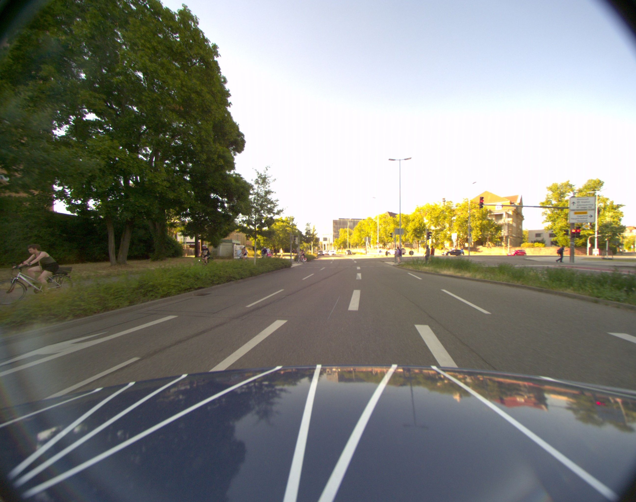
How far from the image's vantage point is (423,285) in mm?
9968

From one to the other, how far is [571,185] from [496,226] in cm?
2414

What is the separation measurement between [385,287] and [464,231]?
75.9 metres

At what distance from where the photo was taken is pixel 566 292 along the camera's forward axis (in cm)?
670

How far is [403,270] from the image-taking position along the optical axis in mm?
16337

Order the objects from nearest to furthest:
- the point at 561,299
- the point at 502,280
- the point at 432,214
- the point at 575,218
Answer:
the point at 561,299
the point at 502,280
the point at 575,218
the point at 432,214

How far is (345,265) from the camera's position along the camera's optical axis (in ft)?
76.8

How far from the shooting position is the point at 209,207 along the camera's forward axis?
63.2 ft

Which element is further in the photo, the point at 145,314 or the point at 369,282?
the point at 369,282

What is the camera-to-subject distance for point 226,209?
2181 centimetres

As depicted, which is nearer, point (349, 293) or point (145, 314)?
point (145, 314)

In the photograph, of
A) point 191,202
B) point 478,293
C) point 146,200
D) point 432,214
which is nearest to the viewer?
point 478,293

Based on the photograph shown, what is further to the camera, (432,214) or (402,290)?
(432,214)

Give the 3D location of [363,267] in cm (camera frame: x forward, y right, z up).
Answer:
(2089, 410, -129)

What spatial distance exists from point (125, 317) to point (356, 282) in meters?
9.19

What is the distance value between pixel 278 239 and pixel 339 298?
1722 inches

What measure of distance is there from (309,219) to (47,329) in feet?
99.0

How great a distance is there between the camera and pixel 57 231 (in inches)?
696

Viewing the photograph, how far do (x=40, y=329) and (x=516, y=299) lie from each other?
12.5m

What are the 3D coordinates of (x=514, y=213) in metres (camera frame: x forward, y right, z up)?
(76.56, 66.79, 13.74)

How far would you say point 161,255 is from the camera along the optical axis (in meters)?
21.0

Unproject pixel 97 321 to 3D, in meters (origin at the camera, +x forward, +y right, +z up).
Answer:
(5.43, -5.41, -1.66)

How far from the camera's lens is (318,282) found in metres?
11.7
